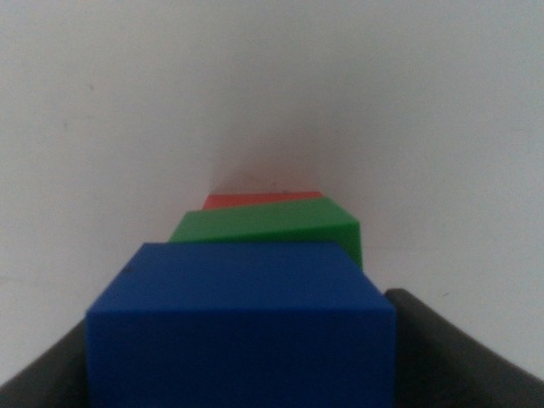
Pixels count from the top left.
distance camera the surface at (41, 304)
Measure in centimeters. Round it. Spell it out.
Twenty-one centimetres.

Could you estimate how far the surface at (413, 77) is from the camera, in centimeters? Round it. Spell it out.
Twenty-two centimetres.

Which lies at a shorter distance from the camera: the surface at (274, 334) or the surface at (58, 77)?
The surface at (274, 334).

